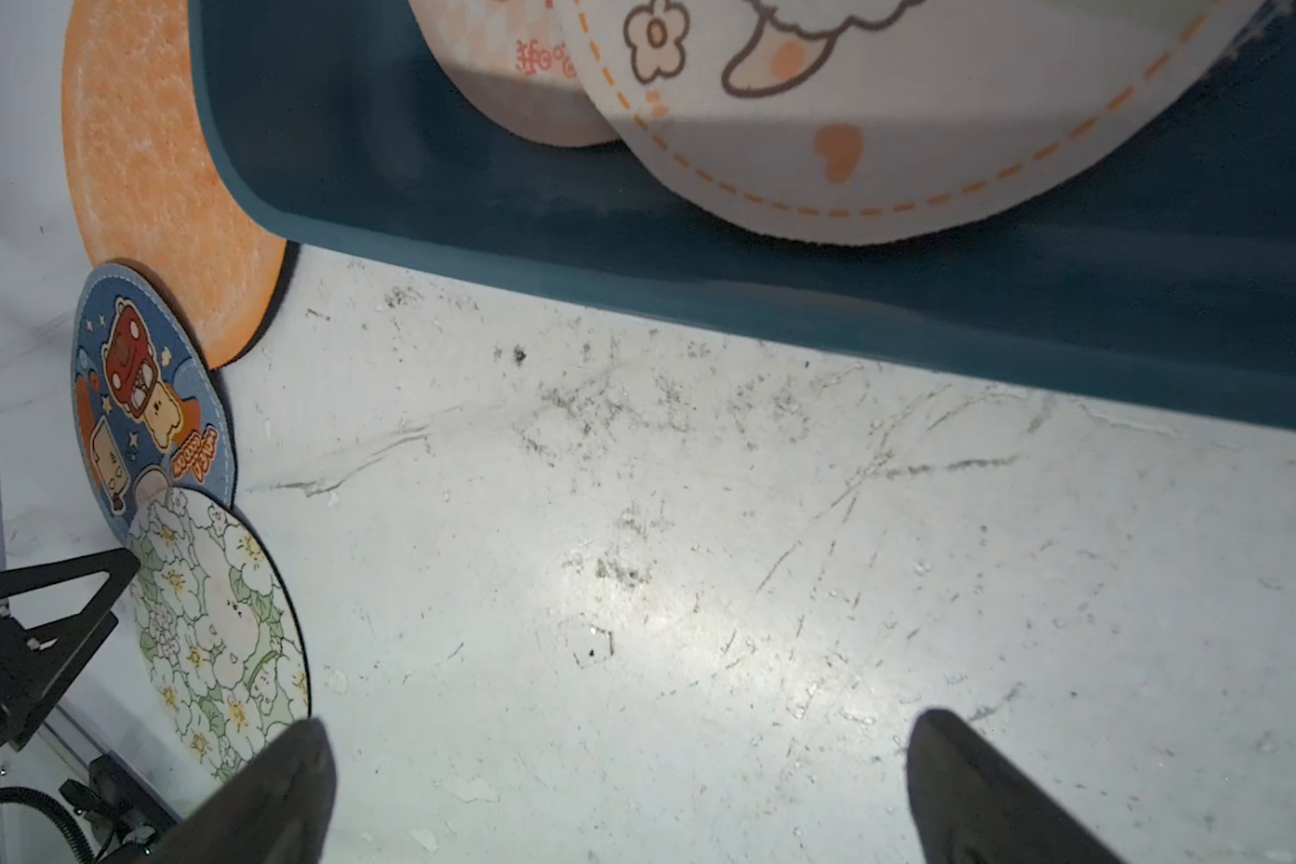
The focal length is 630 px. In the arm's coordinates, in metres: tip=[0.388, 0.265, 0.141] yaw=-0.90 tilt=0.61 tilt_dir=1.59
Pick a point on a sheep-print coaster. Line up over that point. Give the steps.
Sheep-print coaster: pixel (941, 42)
Where the gripper would land: (804, 526)
Offset right in the picture ≈ 0.033 m
Offset up in the picture ≈ 0.124 m
Picture right, in the arm's axes = (cos(yaw), sin(yaw)) = (cos(-0.90), sin(-0.90)) = (0.622, -0.783)
Picture up, in the arm's axes = (-sin(yaw), cos(yaw)) = (0.783, 0.622)
Move = offset right × picture right + offset up × picture up = 0.033 × (0.622, -0.783) + 0.124 × (0.783, 0.622) = (0.118, 0.051) m
New position = tip + move = (0.388, 0.265) + (0.118, 0.051) = (0.506, 0.316) m
Distance to move = √(0.118² + 0.051²) = 0.129 m
Lined up already (within 0.02 m)? 0.129 ≥ 0.02, so no
